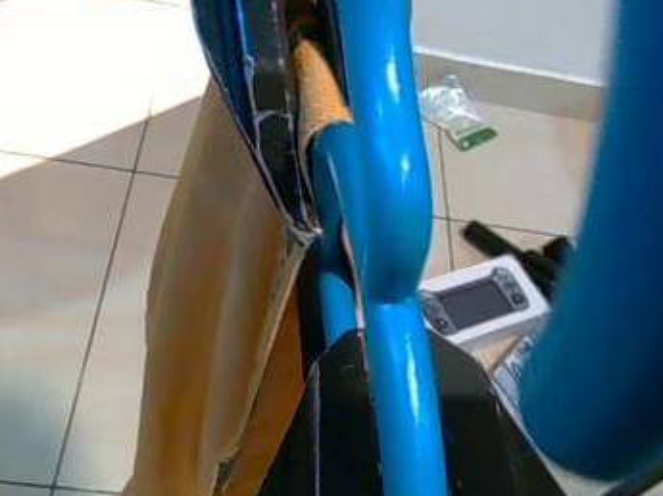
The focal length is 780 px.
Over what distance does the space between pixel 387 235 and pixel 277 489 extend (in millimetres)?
26

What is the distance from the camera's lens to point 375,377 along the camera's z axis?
0.073 metres

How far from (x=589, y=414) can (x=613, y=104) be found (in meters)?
0.026

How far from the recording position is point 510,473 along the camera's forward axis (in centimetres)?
7.2

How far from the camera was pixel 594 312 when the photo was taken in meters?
0.065

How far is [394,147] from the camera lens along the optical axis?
0.222 ft

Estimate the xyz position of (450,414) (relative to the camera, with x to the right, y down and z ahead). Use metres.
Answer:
(0.012, 0.016, 0.077)

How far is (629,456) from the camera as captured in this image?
68mm

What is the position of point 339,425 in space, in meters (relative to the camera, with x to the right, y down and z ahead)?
(0.001, 0.017, 0.076)

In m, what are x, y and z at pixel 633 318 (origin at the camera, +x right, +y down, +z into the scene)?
(0.024, 0.006, 0.062)

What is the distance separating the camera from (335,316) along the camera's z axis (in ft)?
0.340

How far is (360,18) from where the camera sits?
6.9cm

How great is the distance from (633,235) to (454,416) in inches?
1.05

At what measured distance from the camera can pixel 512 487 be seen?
0.071 m

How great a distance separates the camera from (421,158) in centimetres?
6.9

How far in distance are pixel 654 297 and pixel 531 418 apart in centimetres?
1.5
